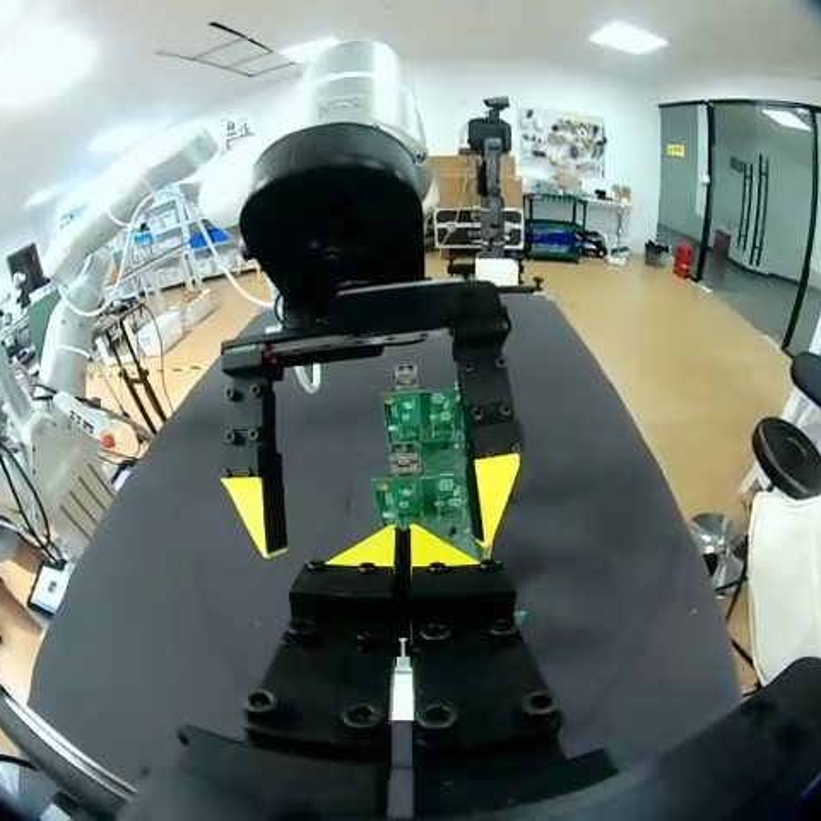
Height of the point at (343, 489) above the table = 0.0 cm
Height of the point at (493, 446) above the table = 18.2 cm
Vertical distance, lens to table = 28.3 cm
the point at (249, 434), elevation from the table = 18.7 cm
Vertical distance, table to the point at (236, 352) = 21.1 cm
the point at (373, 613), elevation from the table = 19.5 cm
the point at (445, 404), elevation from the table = 13.4 cm
